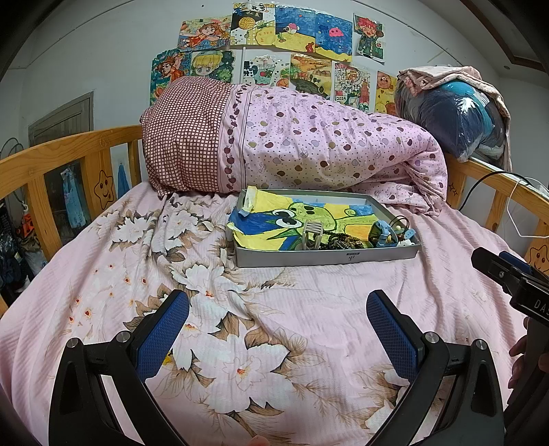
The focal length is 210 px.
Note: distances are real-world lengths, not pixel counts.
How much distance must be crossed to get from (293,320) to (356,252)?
0.516ft

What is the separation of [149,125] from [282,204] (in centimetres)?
44.2

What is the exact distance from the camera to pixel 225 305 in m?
0.237

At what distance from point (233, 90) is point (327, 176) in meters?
0.375

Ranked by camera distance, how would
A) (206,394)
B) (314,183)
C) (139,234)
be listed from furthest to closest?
(314,183), (139,234), (206,394)

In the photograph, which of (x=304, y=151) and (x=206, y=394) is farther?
(x=304, y=151)

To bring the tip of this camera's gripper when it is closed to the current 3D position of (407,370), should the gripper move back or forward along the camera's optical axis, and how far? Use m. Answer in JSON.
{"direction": "back", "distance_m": 0.076}

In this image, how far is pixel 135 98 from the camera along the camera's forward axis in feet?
2.785

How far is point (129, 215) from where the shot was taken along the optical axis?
39.3 cm

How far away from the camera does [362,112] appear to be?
55.0cm

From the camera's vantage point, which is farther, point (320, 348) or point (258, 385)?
point (320, 348)

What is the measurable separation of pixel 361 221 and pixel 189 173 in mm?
438

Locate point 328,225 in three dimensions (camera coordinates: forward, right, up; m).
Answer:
(0.441, 0.113, 0.013)

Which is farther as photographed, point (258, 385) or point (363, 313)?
point (363, 313)

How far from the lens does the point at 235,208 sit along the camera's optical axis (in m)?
0.388

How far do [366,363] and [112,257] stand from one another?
15.60 inches

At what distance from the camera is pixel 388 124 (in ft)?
1.536

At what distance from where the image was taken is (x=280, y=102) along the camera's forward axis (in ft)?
1.682

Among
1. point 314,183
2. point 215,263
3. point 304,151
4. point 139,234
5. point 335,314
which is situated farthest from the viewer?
point 314,183

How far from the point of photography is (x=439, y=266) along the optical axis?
0.308 metres

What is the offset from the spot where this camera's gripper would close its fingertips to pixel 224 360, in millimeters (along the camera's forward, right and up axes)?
(45, -50, -92)

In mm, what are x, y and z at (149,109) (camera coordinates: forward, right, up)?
(555, -446, 429)

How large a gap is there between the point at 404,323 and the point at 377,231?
311 millimetres

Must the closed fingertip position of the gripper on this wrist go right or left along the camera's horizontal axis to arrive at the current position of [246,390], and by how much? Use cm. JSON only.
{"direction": "left", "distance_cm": 2.6}

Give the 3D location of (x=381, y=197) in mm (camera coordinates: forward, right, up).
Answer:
(563, 311, 99)

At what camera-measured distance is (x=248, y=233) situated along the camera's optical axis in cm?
39.2

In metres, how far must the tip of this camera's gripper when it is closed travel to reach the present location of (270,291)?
0.142
